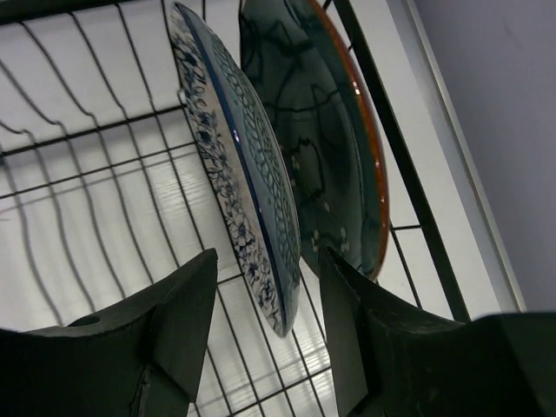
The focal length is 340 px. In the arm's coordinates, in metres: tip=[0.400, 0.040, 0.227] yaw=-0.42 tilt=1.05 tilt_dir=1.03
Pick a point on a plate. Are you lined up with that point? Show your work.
Plate: pixel (236, 142)
Where the gripper would land if lowered vertically: (267, 255)
Error right in the image ≈ -0.016 m
Error up in the image ≈ 0.040 m
Image right, in the arm's axes = (cos(yaw), sin(yaw)) = (cos(-0.42), sin(-0.42)) = (0.913, -0.408)
Image up, in the arm's axes = (-sin(yaw), cos(yaw)) = (0.408, 0.913)
Move = error right × image right + error up × image up = -0.016 × (0.913, -0.408) + 0.040 × (0.408, 0.913) = (0.002, 0.043) m
Goal = tip + move = (0.400, 0.040) + (0.002, 0.043) = (0.402, 0.083) m
Length of the move = √(0.002² + 0.043²) = 0.043 m
Lined up (within 0.02 m)? 0.043 ≥ 0.02, so no
